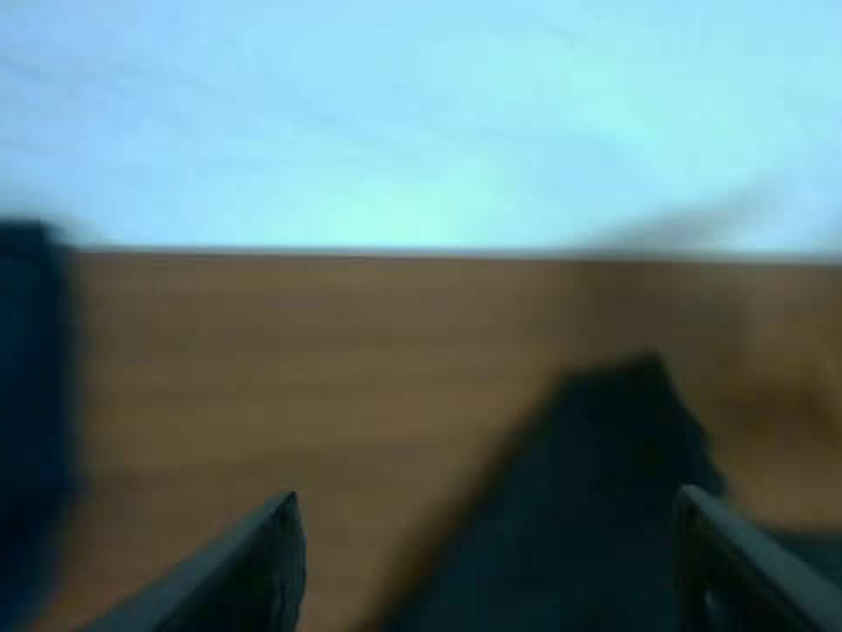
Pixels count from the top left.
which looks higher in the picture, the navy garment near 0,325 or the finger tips the navy garment near 0,325
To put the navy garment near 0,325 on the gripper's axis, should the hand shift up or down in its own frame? down
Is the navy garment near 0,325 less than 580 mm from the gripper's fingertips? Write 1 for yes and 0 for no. 1
